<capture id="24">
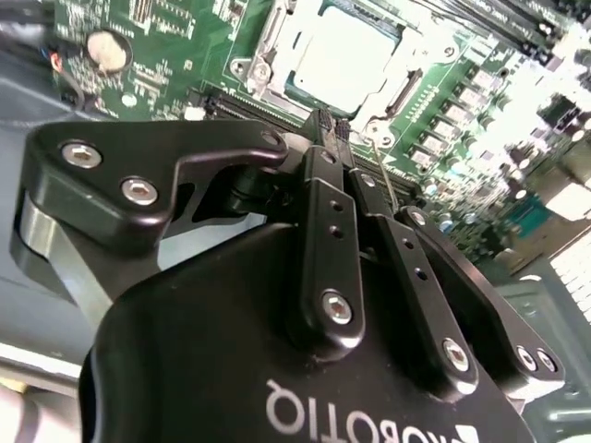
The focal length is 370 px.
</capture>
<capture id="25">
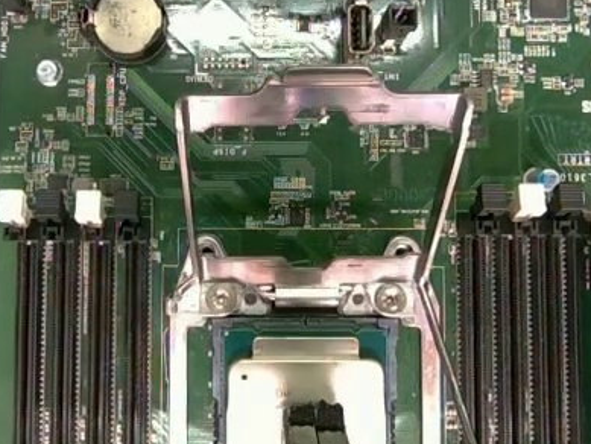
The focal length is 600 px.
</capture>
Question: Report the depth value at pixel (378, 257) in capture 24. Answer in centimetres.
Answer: 10.4

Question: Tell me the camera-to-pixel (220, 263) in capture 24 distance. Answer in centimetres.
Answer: 7.6

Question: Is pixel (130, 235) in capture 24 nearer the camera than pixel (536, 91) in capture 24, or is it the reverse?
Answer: pixel (130, 235) in capture 24

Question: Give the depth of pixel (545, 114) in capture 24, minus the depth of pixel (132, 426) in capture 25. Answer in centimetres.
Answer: 3.3

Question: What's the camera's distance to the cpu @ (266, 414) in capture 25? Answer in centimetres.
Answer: 16.3

